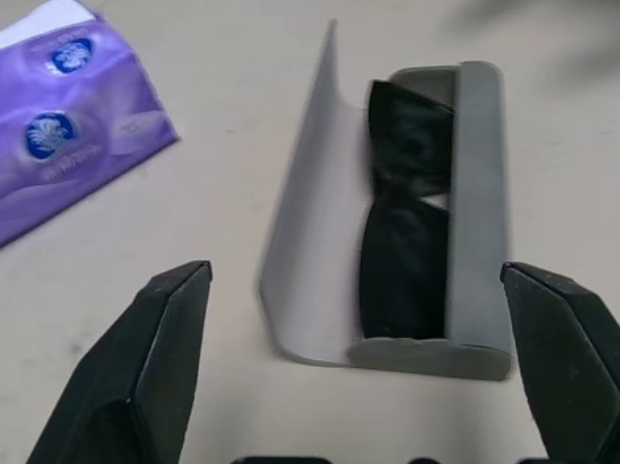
Prompt: How far away from the viewer does the spot at pixel (263, 381) sit in metres?
Response: About 0.193 meters

Prompt: Estimate how far the spot at pixel (46, 267) lies from the spot at pixel (353, 224) in the physical scene. Answer in metres.
Response: About 0.155 meters

Prompt: Find which of the spot at pixel (46, 267) and the spot at pixel (99, 447) lies farther from the camera.
Response: The spot at pixel (46, 267)

Prompt: Please compute the straight-line distance between the spot at pixel (428, 327) and the spot at pixel (99, 447). Answer in metres.
Response: About 0.123 meters

Prompt: So which is further, the spot at pixel (353, 224) or the spot at pixel (428, 327)?
Response: The spot at pixel (353, 224)

Prompt: How far from the camera would you say the spot at pixel (145, 42) is in metres?
Response: About 0.386 meters

Prompt: Estimate how far from the lens the spot at pixel (261, 88) is. Answer in metres.
Response: About 0.317 meters

